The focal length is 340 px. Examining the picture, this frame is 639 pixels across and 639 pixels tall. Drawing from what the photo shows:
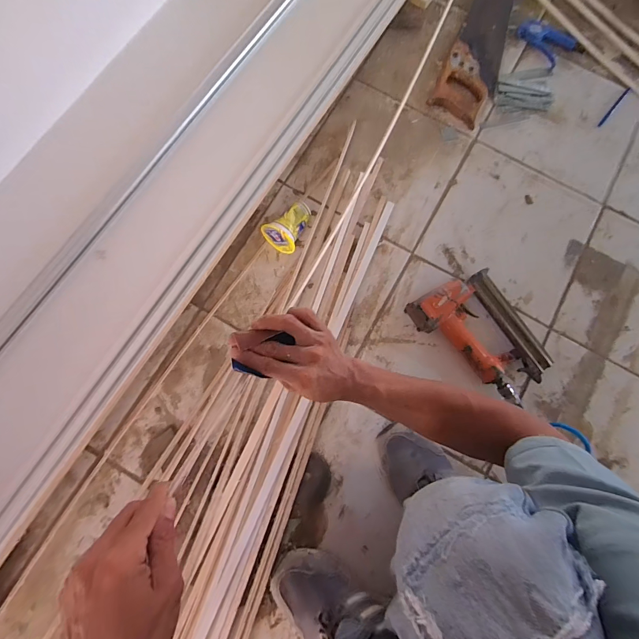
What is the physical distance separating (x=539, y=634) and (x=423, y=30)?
102.6 cm

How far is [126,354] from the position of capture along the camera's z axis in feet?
1.851

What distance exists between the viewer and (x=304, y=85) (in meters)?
0.630

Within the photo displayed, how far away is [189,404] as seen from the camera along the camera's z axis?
626 millimetres

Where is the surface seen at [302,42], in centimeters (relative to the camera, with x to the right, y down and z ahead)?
(-3.4, -55.3, 65.4)

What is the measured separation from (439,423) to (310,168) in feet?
1.797

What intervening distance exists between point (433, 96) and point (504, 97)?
172 millimetres

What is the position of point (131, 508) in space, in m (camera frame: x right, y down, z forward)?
(-0.159, 0.160, 0.305)

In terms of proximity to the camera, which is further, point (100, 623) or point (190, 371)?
point (190, 371)

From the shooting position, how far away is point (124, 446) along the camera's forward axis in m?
0.610

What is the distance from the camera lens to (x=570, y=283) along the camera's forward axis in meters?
0.662

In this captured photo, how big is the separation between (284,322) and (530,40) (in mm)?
903

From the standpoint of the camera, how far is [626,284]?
25.44 inches

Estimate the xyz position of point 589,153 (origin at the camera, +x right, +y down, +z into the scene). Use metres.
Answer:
(0.589, -0.363, 0.703)

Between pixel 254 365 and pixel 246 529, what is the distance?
13.85 inches

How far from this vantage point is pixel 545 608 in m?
0.172

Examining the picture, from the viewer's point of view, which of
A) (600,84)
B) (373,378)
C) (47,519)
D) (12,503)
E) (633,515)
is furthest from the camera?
(600,84)

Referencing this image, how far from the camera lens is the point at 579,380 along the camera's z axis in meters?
0.627

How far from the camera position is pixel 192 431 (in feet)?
2.016

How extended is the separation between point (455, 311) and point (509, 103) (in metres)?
0.517

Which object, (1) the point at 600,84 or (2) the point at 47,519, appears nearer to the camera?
(2) the point at 47,519

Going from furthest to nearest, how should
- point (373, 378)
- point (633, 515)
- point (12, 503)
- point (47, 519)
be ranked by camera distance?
point (47, 519) → point (12, 503) → point (373, 378) → point (633, 515)

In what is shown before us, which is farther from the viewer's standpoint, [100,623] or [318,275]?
[318,275]
